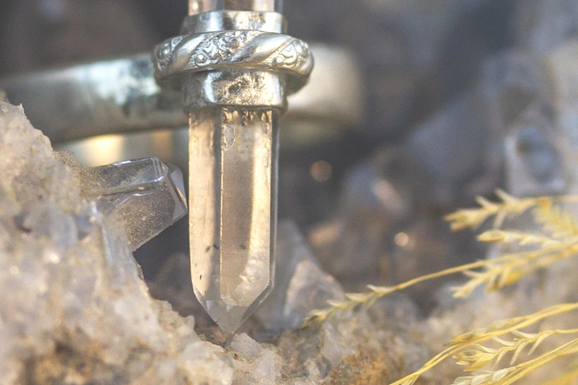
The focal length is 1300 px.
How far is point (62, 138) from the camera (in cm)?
8.2
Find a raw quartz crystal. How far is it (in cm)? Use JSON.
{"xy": [231, 130], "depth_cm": 7.2}
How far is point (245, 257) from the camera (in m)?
0.07
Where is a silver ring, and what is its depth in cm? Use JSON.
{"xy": [160, 112], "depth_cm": 8.0}
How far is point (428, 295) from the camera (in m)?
0.08
